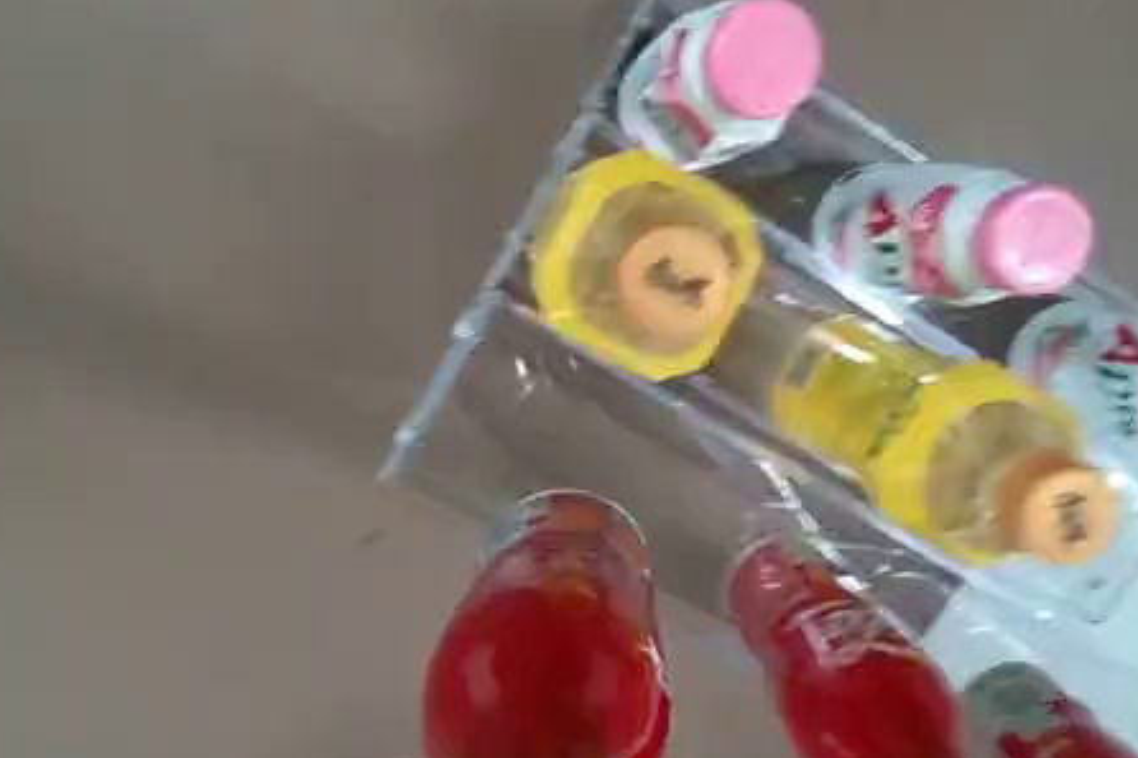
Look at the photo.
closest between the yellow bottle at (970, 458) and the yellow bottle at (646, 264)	The yellow bottle at (646, 264).
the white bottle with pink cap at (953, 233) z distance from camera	38.7 centimetres.
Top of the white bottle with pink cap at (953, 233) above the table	19.8 centimetres.
